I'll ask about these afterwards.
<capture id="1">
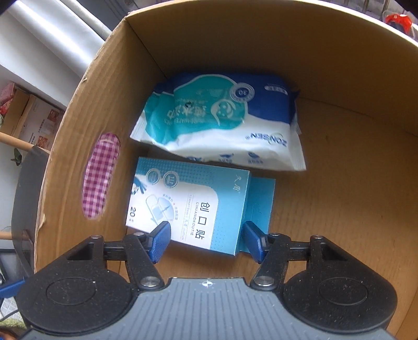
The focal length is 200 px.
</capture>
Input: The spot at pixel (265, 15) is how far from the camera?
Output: 81 mm
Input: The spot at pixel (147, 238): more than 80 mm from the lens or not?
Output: yes
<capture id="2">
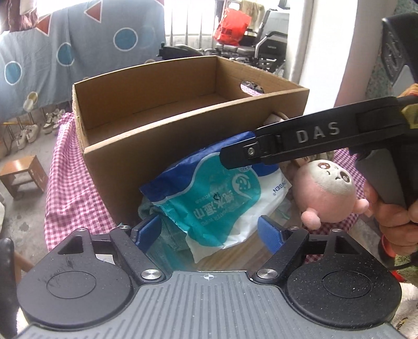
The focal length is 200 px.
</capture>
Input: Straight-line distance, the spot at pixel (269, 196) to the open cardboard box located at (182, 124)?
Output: 106 mm
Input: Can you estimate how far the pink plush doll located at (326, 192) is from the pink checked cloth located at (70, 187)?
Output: 344 mm
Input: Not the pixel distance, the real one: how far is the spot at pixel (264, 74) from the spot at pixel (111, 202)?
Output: 368 mm
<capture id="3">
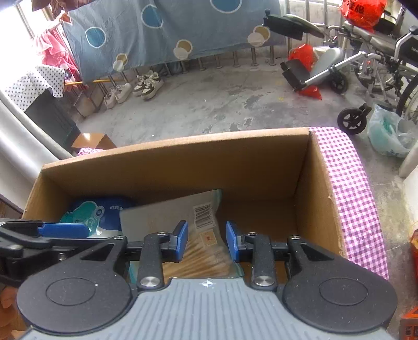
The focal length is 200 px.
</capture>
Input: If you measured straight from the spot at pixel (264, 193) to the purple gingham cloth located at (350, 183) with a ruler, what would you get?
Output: 133 mm
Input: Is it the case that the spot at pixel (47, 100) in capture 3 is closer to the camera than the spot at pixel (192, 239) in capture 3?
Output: no
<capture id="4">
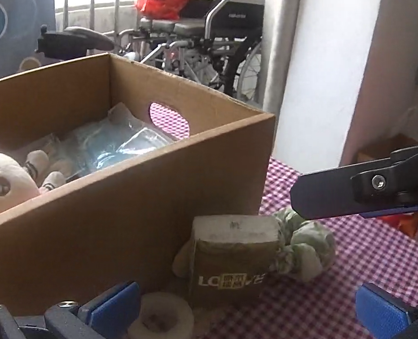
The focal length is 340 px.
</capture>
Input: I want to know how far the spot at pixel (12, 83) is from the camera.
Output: 333 mm
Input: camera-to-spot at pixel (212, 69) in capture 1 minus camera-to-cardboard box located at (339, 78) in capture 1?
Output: 38 mm
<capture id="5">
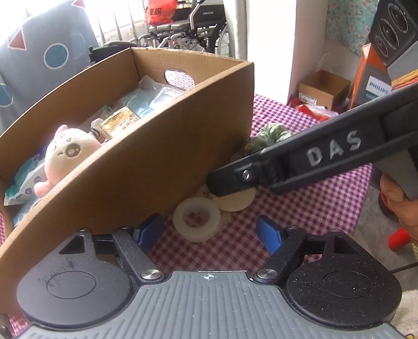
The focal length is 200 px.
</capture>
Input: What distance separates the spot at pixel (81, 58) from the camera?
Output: 1082 mm
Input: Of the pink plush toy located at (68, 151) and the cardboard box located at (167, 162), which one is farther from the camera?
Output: the pink plush toy
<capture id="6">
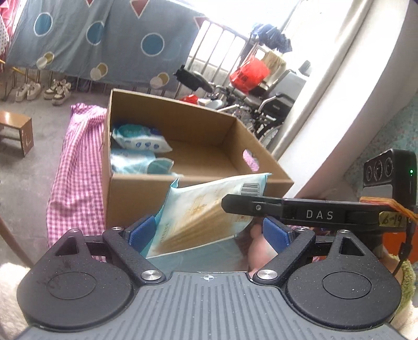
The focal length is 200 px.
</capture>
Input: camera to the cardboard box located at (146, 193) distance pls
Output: 224 mm
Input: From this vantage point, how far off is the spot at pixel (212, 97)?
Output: 1525 mm
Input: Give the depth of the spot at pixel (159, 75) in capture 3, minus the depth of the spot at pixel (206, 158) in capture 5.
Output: 1186 mm
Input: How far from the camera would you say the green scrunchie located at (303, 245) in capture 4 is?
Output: 241 mm
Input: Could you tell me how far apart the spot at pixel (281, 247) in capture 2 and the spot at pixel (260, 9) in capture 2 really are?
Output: 2262 mm
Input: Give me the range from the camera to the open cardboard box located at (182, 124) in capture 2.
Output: 180 mm
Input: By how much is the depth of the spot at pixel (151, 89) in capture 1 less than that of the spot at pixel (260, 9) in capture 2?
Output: 1283 mm
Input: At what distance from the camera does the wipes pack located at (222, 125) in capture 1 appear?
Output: 132 mm
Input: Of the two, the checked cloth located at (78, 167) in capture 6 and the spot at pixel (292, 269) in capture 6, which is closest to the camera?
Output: the spot at pixel (292, 269) in capture 6
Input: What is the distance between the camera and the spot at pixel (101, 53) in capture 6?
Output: 1193 mm
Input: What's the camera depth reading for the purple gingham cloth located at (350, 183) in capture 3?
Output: 218 mm
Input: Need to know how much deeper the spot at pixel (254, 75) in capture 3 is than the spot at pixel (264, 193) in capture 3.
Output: 979 mm
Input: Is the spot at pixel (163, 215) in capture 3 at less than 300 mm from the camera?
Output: yes
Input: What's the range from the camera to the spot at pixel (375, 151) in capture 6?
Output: 1045 mm
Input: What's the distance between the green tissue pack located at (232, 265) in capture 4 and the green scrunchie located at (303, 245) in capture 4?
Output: 69 mm
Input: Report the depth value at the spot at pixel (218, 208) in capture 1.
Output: 142 mm
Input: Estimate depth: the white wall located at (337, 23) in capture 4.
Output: 860 mm
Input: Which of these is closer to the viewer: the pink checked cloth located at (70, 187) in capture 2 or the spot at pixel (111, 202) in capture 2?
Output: the spot at pixel (111, 202) in capture 2
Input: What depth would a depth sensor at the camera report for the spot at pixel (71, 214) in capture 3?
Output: 241 mm
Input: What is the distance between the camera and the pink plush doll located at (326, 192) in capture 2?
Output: 192 mm
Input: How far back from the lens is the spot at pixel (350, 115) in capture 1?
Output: 142 mm
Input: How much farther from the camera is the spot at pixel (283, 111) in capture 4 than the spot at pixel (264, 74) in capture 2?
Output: 763 mm
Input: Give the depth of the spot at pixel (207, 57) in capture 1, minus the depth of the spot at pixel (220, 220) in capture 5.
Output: -54 mm
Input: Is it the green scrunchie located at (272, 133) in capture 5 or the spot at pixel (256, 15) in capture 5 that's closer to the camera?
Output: the green scrunchie located at (272, 133) in capture 5
